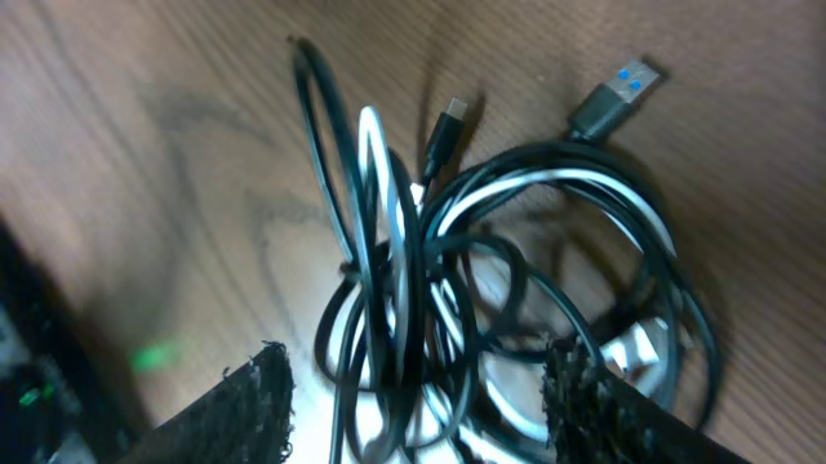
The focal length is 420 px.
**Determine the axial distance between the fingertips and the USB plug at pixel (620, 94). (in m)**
0.080

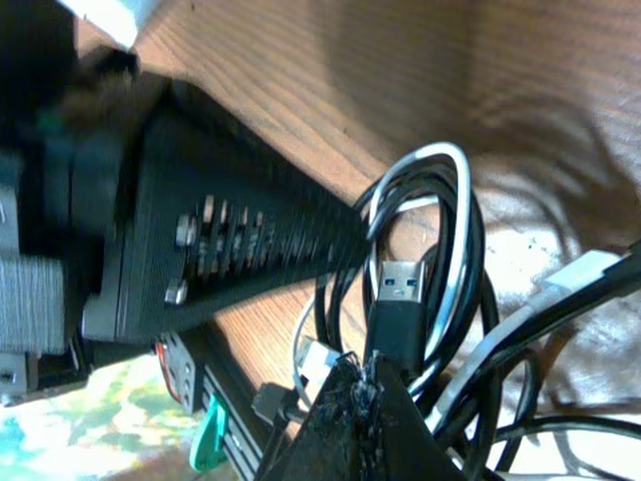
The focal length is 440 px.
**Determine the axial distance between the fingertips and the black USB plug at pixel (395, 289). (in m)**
0.029

